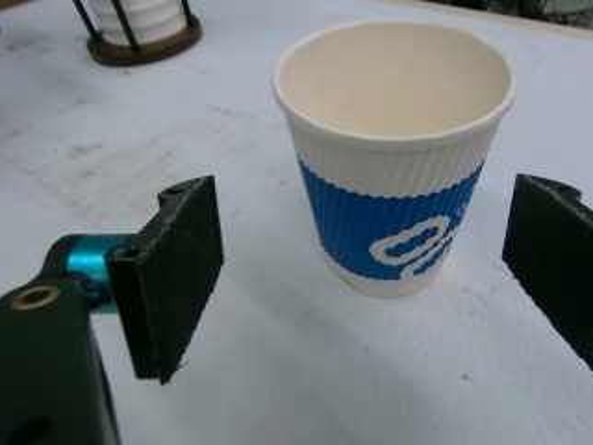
Checking: how far is the spot at pixel <160, 21> from my camera right now? -> Approximately 36.9 cm.
Where along the depth axis is the spot at pixel <302, 30>, counting from the camera? -> Depth: 38.6 cm.
In the actual world, the spot at pixel <236, 39> is how far from the spot at pixel <219, 175>? -> I'd say 20.3 cm.
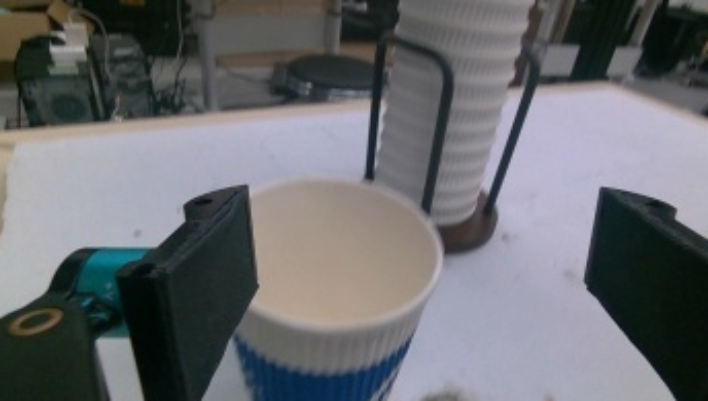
Checking: how far is the spot at pixel <435, 15> from my camera right now? -> Approximately 23.8 cm.
Where along the depth axis is the spot at pixel <694, 101>, counting from the camera? -> Depth: 300.7 cm.
In the actual world, the spot at pixel <435, 15> is how far from the spot at pixel <282, 391>? -> I'd say 19.8 cm.
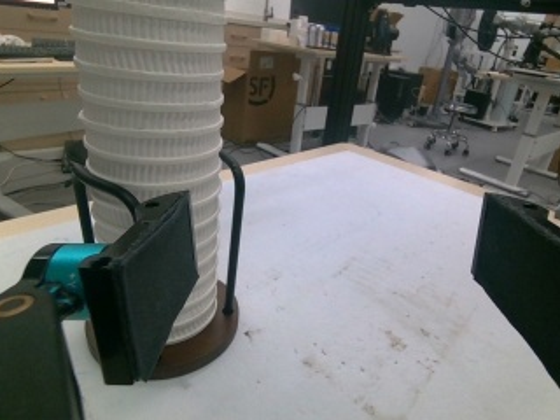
Checking: how far is the spot at pixel <123, 30> from my camera right now? -> Approximately 17.4 cm.
Where along the depth axis is the spot at pixel <212, 350>, counting from the camera? -> Depth: 26.1 cm.
In the actual world, the spot at pixel <123, 30> is how far from the spot at pixel <212, 350>? -> I'd say 19.9 cm.
